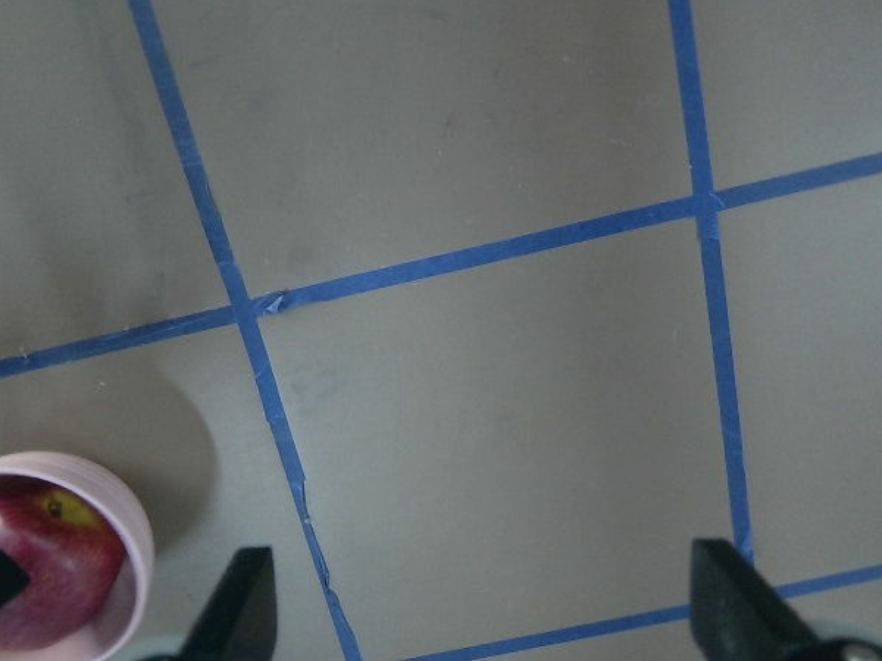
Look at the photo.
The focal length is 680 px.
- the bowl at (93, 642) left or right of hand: left
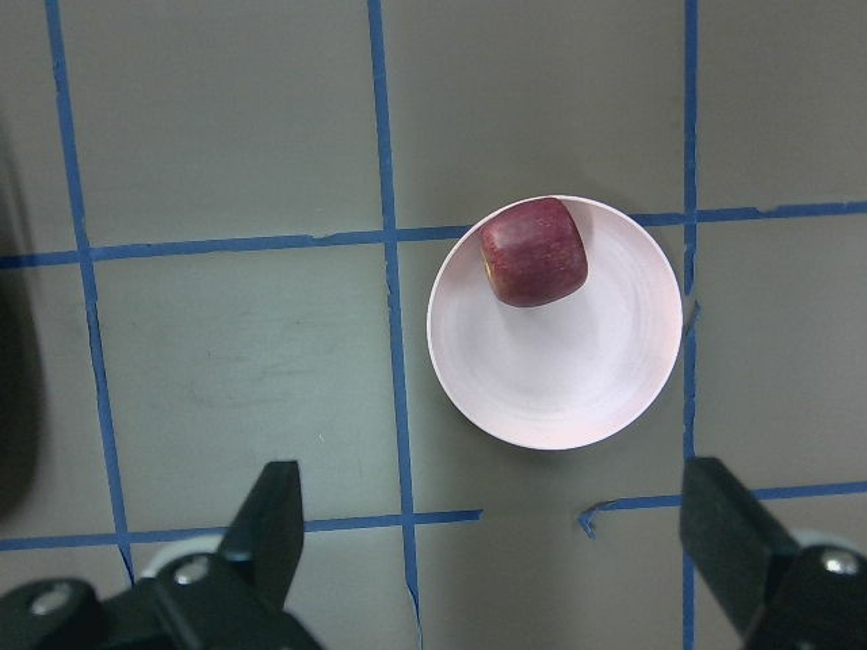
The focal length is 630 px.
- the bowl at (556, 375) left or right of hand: right
